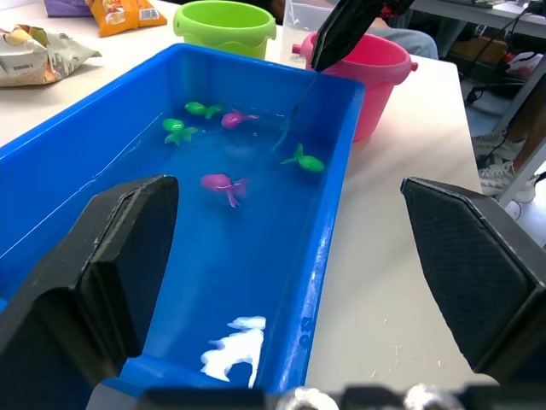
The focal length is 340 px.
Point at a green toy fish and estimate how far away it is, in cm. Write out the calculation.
Pixel: (194, 107)
Opposite edges: (185, 108), (216, 112)
Apparent size = √((216 - 185)² + (112 - 108)²) = 31 px
Actual size ≈ 3.2 cm
Depth = focal length × actual size / apparent size = 340 × 3.2 / 31 = 35.1 cm
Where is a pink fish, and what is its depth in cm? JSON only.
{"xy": [218, 183], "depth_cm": 25.5}
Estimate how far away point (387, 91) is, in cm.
31.7
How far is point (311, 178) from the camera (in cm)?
27.9
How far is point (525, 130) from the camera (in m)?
1.585
